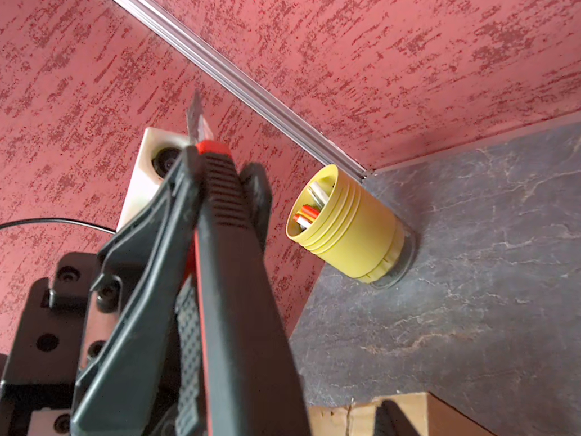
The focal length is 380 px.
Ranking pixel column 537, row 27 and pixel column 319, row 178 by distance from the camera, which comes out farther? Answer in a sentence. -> When pixel column 537, row 27 and pixel column 319, row 178 are compared by camera distance, the farther is pixel column 319, row 178.
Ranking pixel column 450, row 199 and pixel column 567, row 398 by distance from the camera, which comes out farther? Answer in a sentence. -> When pixel column 450, row 199 and pixel column 567, row 398 are compared by camera distance, the farther is pixel column 450, row 199.
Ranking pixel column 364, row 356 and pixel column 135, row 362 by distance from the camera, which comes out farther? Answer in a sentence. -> When pixel column 364, row 356 and pixel column 135, row 362 are compared by camera distance, the farther is pixel column 364, row 356.
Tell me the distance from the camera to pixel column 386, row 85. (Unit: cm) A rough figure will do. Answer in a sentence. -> The picture puts pixel column 386, row 85 at a depth of 58 cm.
